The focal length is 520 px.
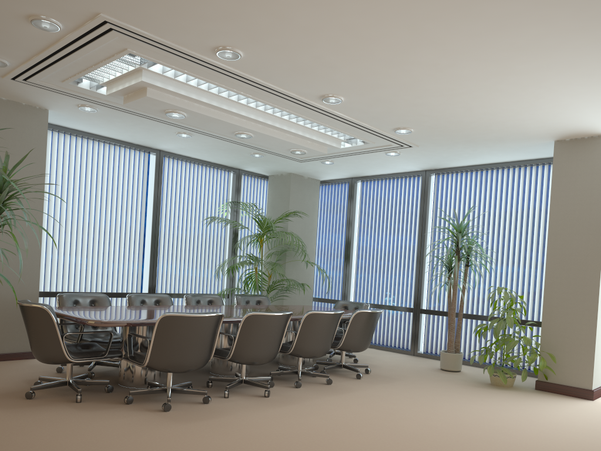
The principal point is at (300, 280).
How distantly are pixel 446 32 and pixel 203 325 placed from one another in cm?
298

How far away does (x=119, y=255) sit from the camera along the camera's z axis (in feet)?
26.0

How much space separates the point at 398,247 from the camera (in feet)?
29.3

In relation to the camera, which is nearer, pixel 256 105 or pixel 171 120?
pixel 256 105

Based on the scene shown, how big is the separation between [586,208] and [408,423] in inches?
138

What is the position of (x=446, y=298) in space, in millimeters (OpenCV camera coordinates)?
(2326, 277, 8220)

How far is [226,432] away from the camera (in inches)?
156

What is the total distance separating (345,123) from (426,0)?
277 centimetres

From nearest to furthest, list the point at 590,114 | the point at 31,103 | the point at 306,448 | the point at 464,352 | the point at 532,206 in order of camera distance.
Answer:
1. the point at 306,448
2. the point at 590,114
3. the point at 31,103
4. the point at 532,206
5. the point at 464,352

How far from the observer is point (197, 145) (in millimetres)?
7722

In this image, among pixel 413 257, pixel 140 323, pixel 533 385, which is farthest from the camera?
pixel 413 257

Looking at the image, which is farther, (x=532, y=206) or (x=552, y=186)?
(x=532, y=206)

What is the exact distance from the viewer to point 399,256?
891 cm

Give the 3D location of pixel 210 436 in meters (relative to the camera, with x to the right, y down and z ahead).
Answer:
(-0.67, 1.16, 3.85)

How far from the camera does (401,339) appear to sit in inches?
346

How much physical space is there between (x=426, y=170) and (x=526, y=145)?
79.9 inches

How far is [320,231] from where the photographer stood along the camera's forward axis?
1018 cm

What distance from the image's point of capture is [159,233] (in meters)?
8.41

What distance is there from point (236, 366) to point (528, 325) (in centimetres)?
416

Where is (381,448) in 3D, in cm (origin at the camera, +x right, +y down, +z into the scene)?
(60, 124, 382)

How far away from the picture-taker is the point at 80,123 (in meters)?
6.85

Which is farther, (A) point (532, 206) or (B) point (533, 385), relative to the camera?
(A) point (532, 206)

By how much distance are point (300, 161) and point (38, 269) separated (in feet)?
13.7
